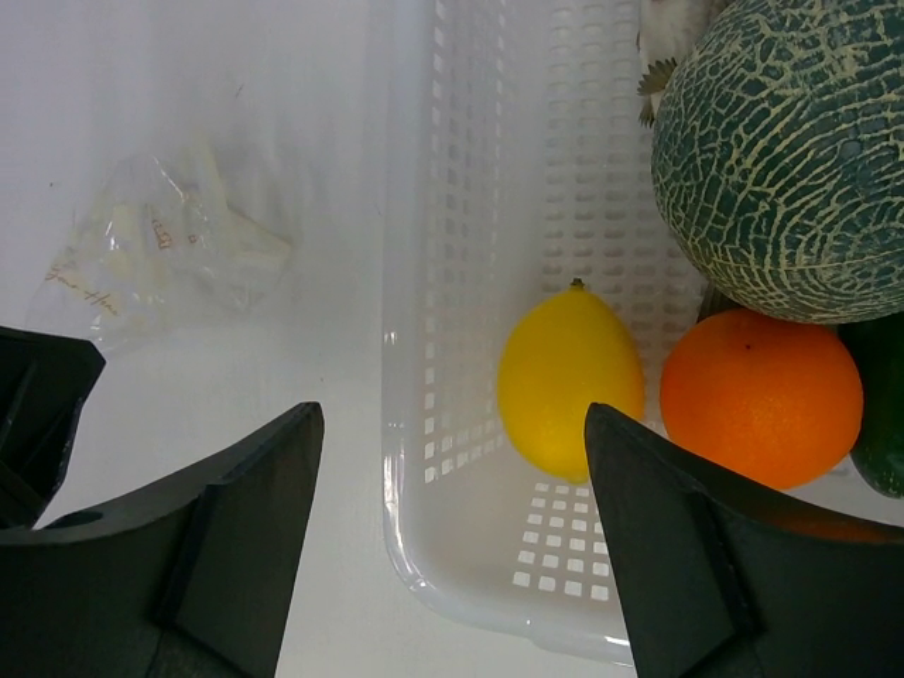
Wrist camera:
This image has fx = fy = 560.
Put a dot at the midpoint of the food @ [760, 394] and the lemon @ [569, 353]: is the lemon @ [569, 353] to the dot's right or left?
left
Moving the grey-green melon @ [780, 130] away from the photo's centre by pulling: which side is the puller on, left or right?
right
Would the grey-green melon @ [780, 130] need a longer hook than the lemon @ [569, 353] to pull it in to the camera?
no
When painting this scene from back to front, would the lemon @ [569, 353] be painted before the grey-green melon @ [780, 130]?
yes
Numbering them 1 and 2 from the left in this photo, which gets number 1, the lemon @ [569, 353] or the food @ [760, 394]?
the lemon
Would swinging the camera left bring the grey-green melon @ [780, 130] closer to the middle of the image?
no
